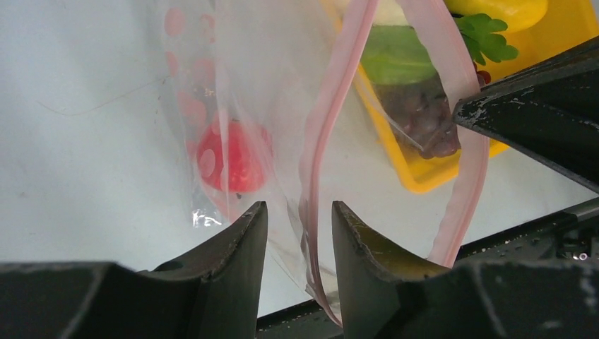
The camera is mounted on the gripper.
z offset pixel [54, 193] from pixel [571, 167]: 21.3 cm
pixel [184, 27] depth from viewpoint: 33.2 cm
pixel [184, 27] / pixel [152, 153] distance: 14.5 cm
camera range to pixel [152, 153]: 34.7 cm
direct distance pixel [561, 219]–pixel [537, 227]: 3.4 cm
pixel [537, 227] depth from viewpoint: 39.4 cm
